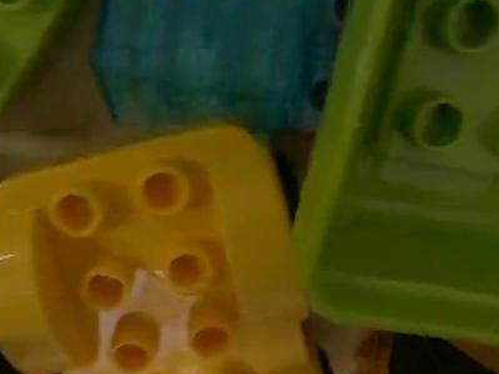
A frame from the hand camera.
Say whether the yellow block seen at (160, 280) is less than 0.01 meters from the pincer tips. Nope.
